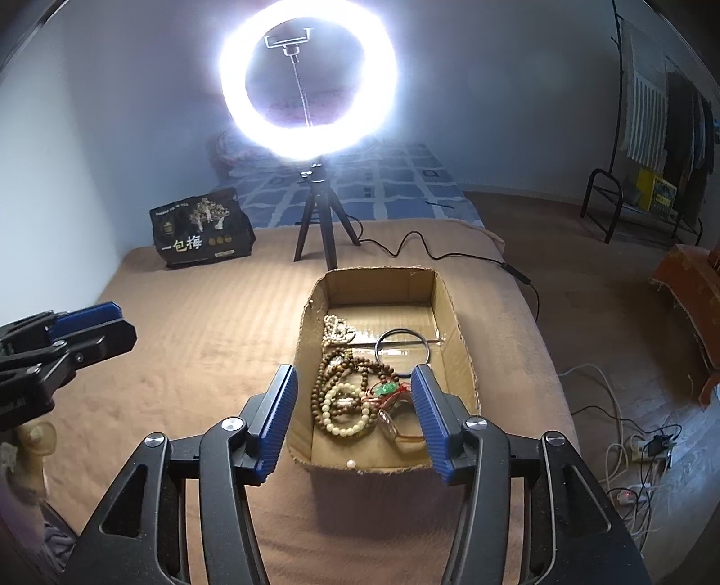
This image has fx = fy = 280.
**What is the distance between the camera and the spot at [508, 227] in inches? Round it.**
About 49 in

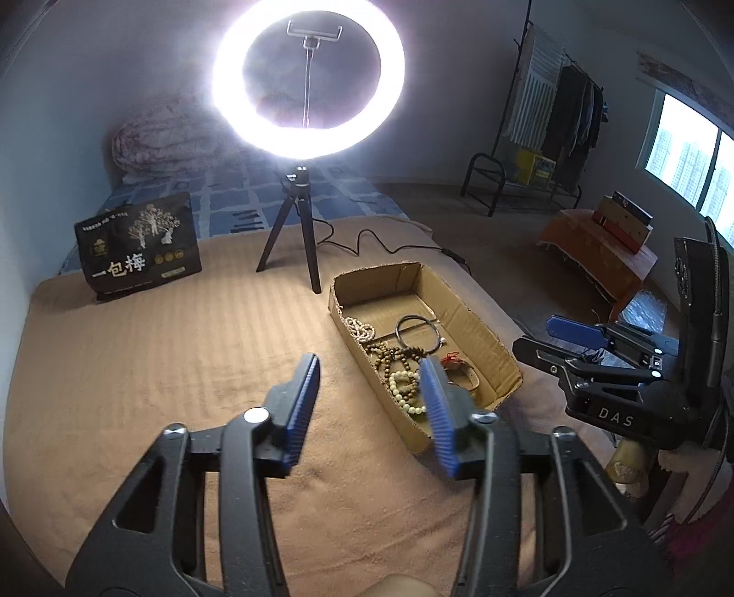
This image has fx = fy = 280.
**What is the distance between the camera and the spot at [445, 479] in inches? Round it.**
About 10 in

